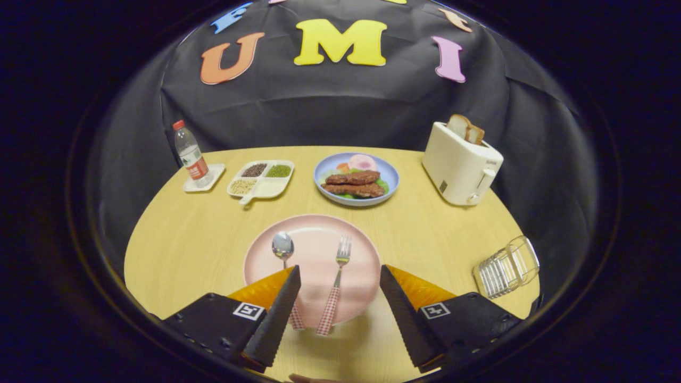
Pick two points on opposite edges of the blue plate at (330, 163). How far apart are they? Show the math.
Actual span: about 20.8 cm
Edges: (314, 179), (399, 179)
Span in pixels = 399 - 314 = 85 px
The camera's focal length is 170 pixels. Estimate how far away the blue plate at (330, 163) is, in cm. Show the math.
Depth = focal length * actual span / span in pixels = 170 * 20.8 / 85 = 41.6 cm
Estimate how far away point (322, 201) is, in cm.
36.6
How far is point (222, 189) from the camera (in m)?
0.374
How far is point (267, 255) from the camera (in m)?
0.242
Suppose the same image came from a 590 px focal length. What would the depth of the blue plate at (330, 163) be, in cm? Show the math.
Depth = focal length * actual span / span in pixels = 590 * 20.8 / 85 = 144.4 cm
